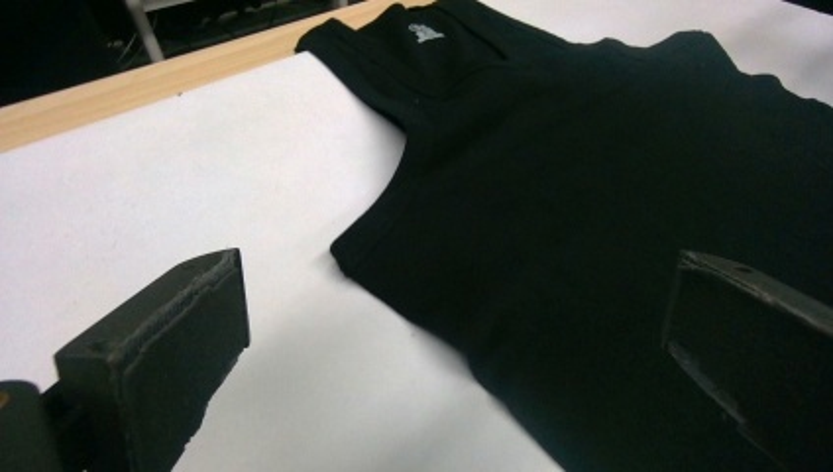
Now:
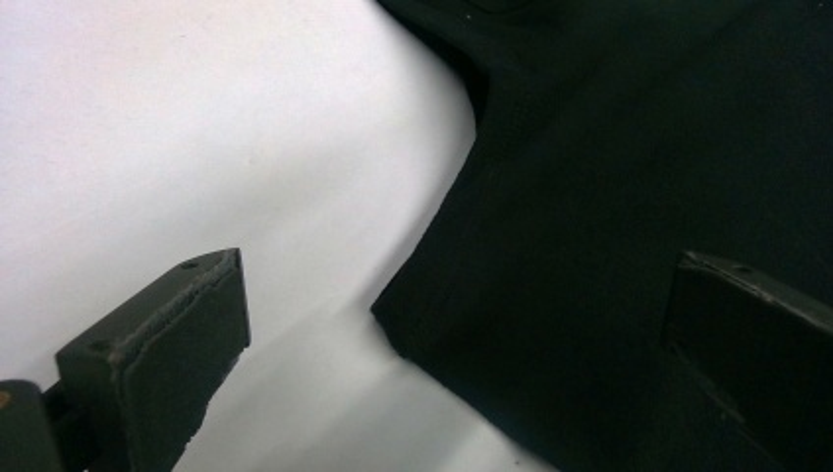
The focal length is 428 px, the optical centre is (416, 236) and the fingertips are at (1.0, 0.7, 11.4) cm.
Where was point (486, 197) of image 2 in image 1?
[406, 194]
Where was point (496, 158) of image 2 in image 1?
[415, 173]
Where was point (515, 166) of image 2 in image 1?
[430, 178]
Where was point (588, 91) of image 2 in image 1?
[495, 135]
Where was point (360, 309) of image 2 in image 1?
[318, 246]
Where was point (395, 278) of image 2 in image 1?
[345, 232]
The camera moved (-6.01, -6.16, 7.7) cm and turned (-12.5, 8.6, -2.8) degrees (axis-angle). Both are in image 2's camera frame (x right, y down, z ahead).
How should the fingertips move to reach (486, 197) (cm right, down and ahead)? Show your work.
In image 1: (406, 194)
Lens distortion: small
With the camera's turn undone = (406, 194) rotated by (12.5, -8.6, 2.8) degrees = (343, 92)
Disparity in x = 343 - 486 = -143 px
Pixels from centre = 343 - 416 = -73 px
Depth = (focal length · move right - pixels from centre · move ahead) / disparity = (428 · (-6.01) - (-73) · 7.7) / (-143) = (-2572.28 - (-562.1)) / (-143) = -2010.18 / (-143) = 14.1 cm
Right of the camera = (x - centre x) · depth / focal length = (486 - 416) · 14.1 / 428 = 2.3 cm
Down from the camera = (y - centre y) · depth / focal length = (197 - 236) · 14.1 / 428 = -1.3 cm
From the fingertips = (right, down, depth) - fingertips = (2.3, -1.3, 14.1) - (1.0, 0.7, 11.4) = (1.3, -2.0, 2.7) cm
Between the fingers? no
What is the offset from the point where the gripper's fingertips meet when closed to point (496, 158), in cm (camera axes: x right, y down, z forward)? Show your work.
In image 1: (415, 173)
Lens distortion: small
With the camera's turn undone = (415, 173) rotated by (12.5, -8.6, 2.8) degrees = (354, 70)
Disparity in x = 354 - 496 = -142 px
Pixels from centre = 354 - 416 = -62 px
Depth = (focal length · move right - pixels from centre · move ahead) / disparity = (428 · (-6.01) - (-62) · 7.7) / (-142) = (-2572.28 - (-477.4)) / (-142) = -2094.88 / (-142) = 14.8 cm
Right of the camera = (x - centre x) · depth / focal length = (496 - 416) · 14.8 / 428 = 2.8 cm
Down from the camera = (y - centre y) · depth / focal length = (158 - 236) · 14.8 / 428 = -2.7 cm
From the fingertips = (right, down, depth) - fingertips = (2.8, -2.7, 14.8) - (1.0, 0.7, 11.4) = (1.8, -3.4, 3.4) cm
Between the fingers? no
